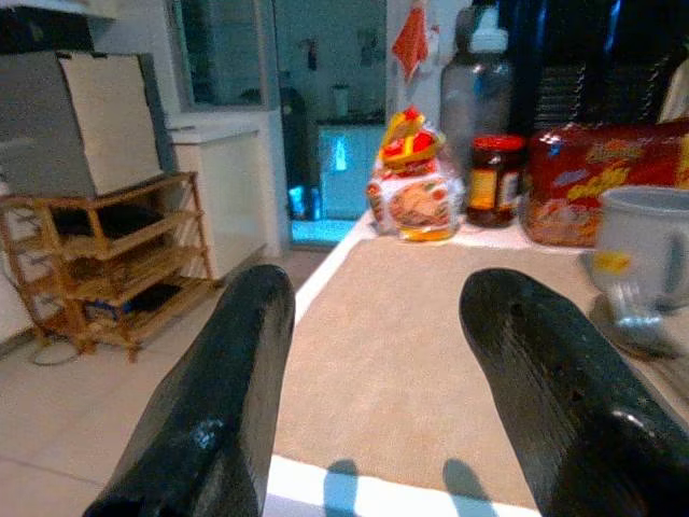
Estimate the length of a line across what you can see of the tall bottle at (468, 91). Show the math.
True size ≈ 8.6 cm
Edge pixels: (442, 91), (511, 93)
Apparent size = √((511 - 442)² + (93 - 91)²) = 69 px
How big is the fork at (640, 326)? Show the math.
True size ≈ 5.9 cm
Edge pixels: (616, 284), (657, 357)
Apparent size = √((657 - 616)² + (357 - 284)²) = 84 px
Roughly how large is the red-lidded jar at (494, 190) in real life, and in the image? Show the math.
True size ≈ 10.9 cm
Edge pixels: (491, 227), (500, 136)
Apparent size = √((500 - 491)² + (227 - 136)²) = 91 px
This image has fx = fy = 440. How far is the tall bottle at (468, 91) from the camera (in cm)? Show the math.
Depth = focal length × true size / apparent size = 440 × 8.6 / 69 = 54.8 cm
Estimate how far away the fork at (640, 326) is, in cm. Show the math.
Depth = focal length × true size / apparent size = 440 × 5.9 / 84 = 30.9 cm
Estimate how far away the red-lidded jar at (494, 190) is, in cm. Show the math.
Depth = focal length × true size / apparent size = 440 × 10.9 / 91 = 52.7 cm
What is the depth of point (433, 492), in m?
0.195
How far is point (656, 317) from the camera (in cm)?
30.1
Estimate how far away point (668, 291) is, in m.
0.326
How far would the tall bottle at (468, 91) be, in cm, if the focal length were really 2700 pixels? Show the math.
Depth = focal length × true size / apparent size = 2700 × 8.6 / 69 = 336.5 cm
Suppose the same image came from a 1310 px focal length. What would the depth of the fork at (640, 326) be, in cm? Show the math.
Depth = focal length × true size / apparent size = 1310 × 5.9 / 84 = 92.0 cm
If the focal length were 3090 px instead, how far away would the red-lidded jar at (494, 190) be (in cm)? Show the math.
Depth = focal length × true size / apparent size = 3090 × 10.9 / 91 = 370.1 cm
